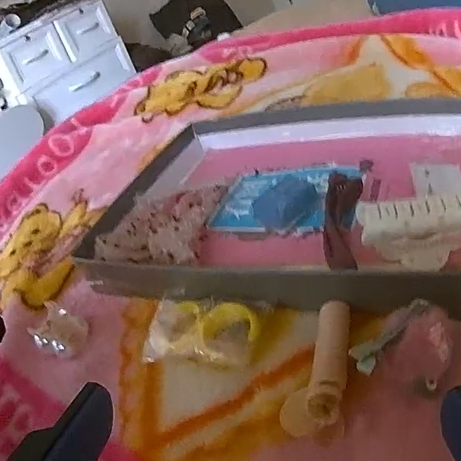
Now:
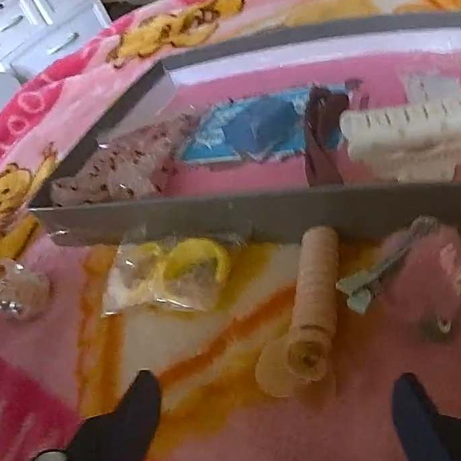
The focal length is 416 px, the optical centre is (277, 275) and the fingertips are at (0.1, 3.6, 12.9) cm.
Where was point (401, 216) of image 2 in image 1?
[403, 296]
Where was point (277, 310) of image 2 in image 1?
[298, 367]
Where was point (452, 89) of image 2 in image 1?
[452, 179]
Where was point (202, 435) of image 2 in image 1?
out of view
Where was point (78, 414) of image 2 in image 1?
[119, 446]
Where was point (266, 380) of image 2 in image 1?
[288, 422]
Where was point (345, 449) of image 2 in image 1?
out of view
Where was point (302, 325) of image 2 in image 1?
[320, 381]
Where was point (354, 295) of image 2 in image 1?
[362, 360]
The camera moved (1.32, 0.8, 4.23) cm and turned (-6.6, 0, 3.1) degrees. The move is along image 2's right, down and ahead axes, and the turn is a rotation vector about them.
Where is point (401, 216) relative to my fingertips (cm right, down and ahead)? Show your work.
Same point in image 1: (403, 296)
Lens distortion: too large to triangulate
Depth by eye ≈ 17.3 cm
Right of the camera ≈ 5.4 cm
Down from the camera ≈ -2.6 cm
Offset = (right, down, depth) - fingertips = (5.4, -2.6, 17.3) - (0.1, 3.6, 12.9) = (5.3, -6.2, 4.4) cm
If I closed now, would that point be between the fingertips? no
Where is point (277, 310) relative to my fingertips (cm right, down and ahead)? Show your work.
Same point in image 1: (298, 367)
Lens distortion: small
Corrected for the turn = (298, 367) rotated by (6.6, 0, -3.1) degrees = (301, 317)
Disparity in x = 301 - 277 = 24 px
Pixels from centre = 301 - 277 = 24 px
Depth = (focal length * move right - pixels from centre * move ahead) / disparity = (416 * 1.32 - 24 * 4.23) / 24 = (549.12 - 101.52) / 24 = 447.6 / 24 = 18.7 cm
Right of the camera = (x - centre x) * depth / focal length = (277 - 277) * 18.7 / 416 = 0.0 cm
Down from the camera = (y - centre y) * depth / focal length = (310 - 275) * 18.7 / 416 = 1.6 cm
Offset = (right, down, depth) - fingertips = (0.0, 1.6, 18.7) - (0.1, 3.6, 12.9) = (-0.1, -2.0, 5.8) cm
If I closed now, would that point be between the fingertips? no
